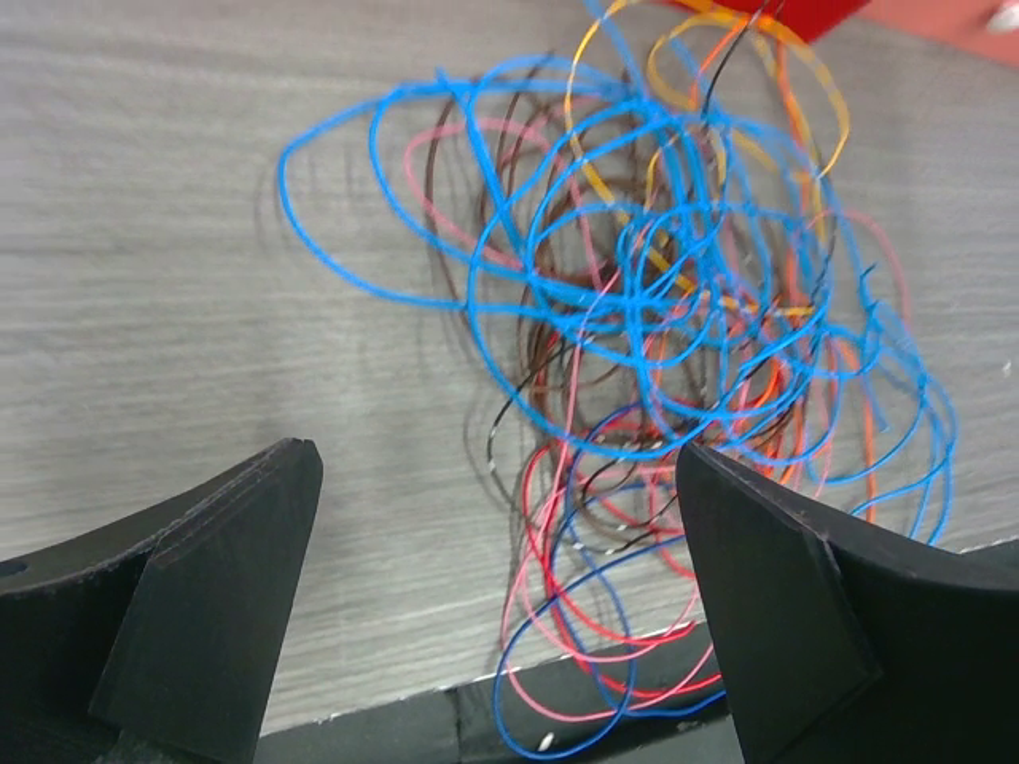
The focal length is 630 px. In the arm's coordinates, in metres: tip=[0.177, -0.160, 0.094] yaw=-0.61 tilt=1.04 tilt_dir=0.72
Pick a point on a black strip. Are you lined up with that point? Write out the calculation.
Black strip: pixel (414, 725)
Spot straight below the gripper: (412, 461)
Gap right in the image ≈ 0.005 m
Gap up in the image ≈ -0.099 m
Image right, in the arm's axes = (cos(yaw), sin(yaw)) = (cos(-0.61), sin(-0.61)) = (0.820, -0.573)
Image up, in the arm's axes = (-sin(yaw), cos(yaw)) = (0.573, 0.820)
Move = gap right * image right + gap up * image up = 0.005 * (0.820, -0.573) + (-0.099) * (0.573, 0.820) = (-0.053, -0.084) m
Target = tip + move = (0.177, -0.160) + (-0.053, -0.084) = (0.124, -0.244) m
Length of the move = sqrt((-0.053)^2 + (-0.084)^2) = 0.099 m
Lined up (within 0.02 m)? 0.099 >= 0.02, so no
